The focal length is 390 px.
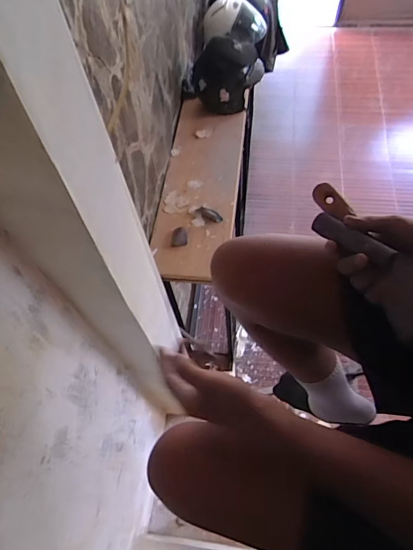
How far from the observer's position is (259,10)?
7.100ft

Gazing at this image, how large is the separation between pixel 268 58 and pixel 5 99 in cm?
257.0

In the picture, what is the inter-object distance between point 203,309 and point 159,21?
169.9 cm

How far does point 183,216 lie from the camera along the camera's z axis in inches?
59.96

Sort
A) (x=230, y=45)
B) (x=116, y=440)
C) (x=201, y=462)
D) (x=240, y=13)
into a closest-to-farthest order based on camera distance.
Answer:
(x=201, y=462), (x=116, y=440), (x=230, y=45), (x=240, y=13)

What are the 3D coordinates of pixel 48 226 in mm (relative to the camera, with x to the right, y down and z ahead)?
(-255, -78, 630)

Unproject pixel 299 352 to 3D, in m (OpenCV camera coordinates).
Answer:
(0.163, 0.136, 0.685)

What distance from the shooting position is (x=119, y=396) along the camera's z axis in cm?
135.2

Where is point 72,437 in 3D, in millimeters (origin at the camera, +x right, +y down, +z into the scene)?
(-339, 412, 989)

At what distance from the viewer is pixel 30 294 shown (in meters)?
0.73

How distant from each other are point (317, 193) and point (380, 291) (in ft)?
0.46

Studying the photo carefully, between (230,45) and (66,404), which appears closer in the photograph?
(66,404)

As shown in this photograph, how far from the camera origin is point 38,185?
52.7 centimetres

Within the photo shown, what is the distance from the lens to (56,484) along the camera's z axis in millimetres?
923

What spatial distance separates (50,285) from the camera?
78.9 centimetres

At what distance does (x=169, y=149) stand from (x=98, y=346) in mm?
921

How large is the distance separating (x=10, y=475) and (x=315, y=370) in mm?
587

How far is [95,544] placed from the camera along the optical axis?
4.472ft

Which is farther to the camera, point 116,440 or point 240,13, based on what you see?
point 240,13

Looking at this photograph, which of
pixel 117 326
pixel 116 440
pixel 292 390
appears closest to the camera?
pixel 292 390

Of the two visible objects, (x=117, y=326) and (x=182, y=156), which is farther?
(x=182, y=156)

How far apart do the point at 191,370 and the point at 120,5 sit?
3.224ft

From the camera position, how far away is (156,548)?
1.71 meters
